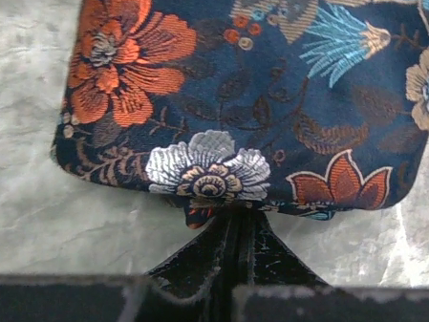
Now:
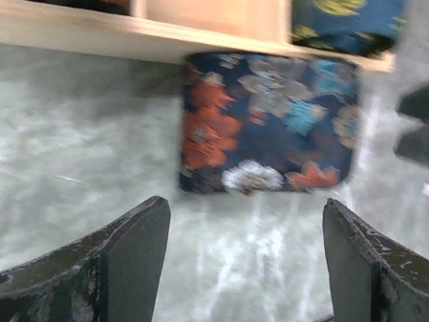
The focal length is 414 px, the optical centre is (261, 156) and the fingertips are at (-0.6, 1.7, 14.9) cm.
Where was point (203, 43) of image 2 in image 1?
out of view
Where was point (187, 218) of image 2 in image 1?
[103, 217]
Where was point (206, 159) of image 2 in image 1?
[111, 106]
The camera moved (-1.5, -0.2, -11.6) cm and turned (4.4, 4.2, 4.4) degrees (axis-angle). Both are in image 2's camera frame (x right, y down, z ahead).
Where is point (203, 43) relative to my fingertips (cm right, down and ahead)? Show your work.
Same point in image 1: out of view, so can't triangulate
Estimated depth ≈ 19.0 cm
Right of the camera = (x − centre x) × depth ÷ focal length = (203 − 261) × 19.0 ÷ 414 = -2.7 cm
Down from the camera = (y − centre y) × depth ÷ focal length = (43 − 156) × 19.0 ÷ 414 = -5.2 cm
Offset = (right, down, depth) − fingertips = (-2.7, -5.2, 19.0) − (-0.6, 1.7, 14.9) = (-2.1, -6.9, 4.1) cm
If I closed now, would that point be between the fingertips? no
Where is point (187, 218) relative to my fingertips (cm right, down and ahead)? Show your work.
Same point in image 1: (103, 217)
Lens distortion: small
With the camera's turn undone = (103, 217) rotated by (-4.4, -4.2, -4.4) degrees = (71, 266)
Disparity in x = 71 − 187 = -116 px
Pixels from centre = 71 − 261 = -190 px
Depth = (focal length × move right − pixels from centre × move ahead) ÷ disparity = (414 × (-1.5) − (-190) × (-11.6)) ÷ (-116) = (-621 − 2204) ÷ (-116) = -2825 ÷ (-116) = 24.4 cm
Right of the camera = (x − centre x) × depth ÷ focal length = (187 − 261) × 24.4 ÷ 414 = -4.4 cm
Down from the camera = (y − centre y) × depth ÷ focal length = (218 − 156) × 24.4 ÷ 414 = 3.7 cm
Offset = (right, down, depth) − fingertips = (-4.4, 3.7, 24.4) − (-0.6, 1.7, 14.9) = (-3.8, 2.0, 9.5) cm
If I closed now, would that point be between the fingertips? no
